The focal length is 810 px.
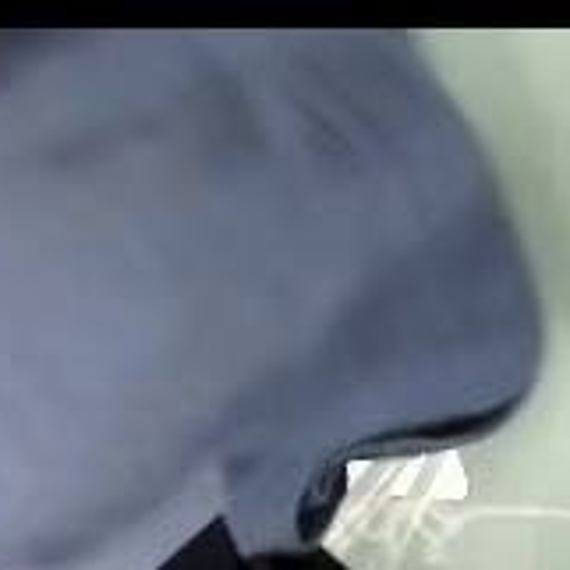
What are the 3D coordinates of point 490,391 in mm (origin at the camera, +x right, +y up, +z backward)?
(46, -24, -183)

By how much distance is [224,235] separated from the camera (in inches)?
7.62

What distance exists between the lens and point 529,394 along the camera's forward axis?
7.02 inches

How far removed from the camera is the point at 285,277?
7.59 inches

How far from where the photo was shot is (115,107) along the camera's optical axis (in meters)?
0.190

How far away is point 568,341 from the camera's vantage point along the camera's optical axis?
0.167 m

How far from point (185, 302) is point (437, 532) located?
0.090 m

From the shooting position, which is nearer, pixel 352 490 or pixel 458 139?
pixel 458 139

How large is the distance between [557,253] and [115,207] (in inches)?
4.09

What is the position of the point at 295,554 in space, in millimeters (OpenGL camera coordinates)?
(2, -53, -155)

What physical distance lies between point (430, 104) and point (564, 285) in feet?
0.142

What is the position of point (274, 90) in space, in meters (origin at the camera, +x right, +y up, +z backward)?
(-0.002, 0.040, -0.174)

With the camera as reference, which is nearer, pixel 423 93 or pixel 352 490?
pixel 423 93

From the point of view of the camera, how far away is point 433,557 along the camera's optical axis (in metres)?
0.219

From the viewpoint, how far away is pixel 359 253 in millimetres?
182

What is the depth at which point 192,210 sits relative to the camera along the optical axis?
0.636ft

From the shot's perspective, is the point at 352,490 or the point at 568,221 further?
the point at 352,490

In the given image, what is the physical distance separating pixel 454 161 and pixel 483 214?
0.012 meters

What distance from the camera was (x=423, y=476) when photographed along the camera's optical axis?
207 mm

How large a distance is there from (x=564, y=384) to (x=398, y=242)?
0.046 m

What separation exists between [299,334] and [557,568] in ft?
0.280
